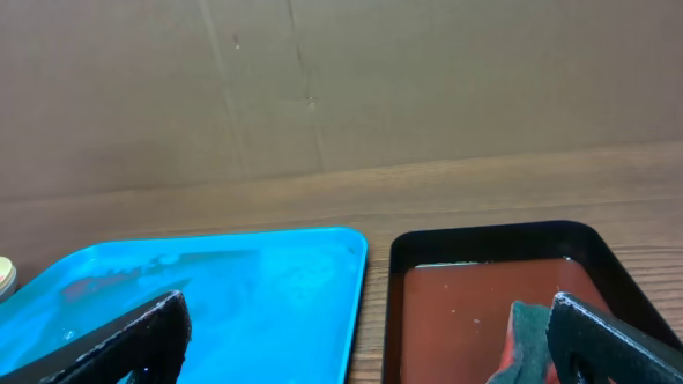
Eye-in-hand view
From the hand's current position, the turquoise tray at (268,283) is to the left.
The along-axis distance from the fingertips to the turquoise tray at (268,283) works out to 24.5 cm.
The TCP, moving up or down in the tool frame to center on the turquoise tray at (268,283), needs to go 20.3 cm down.
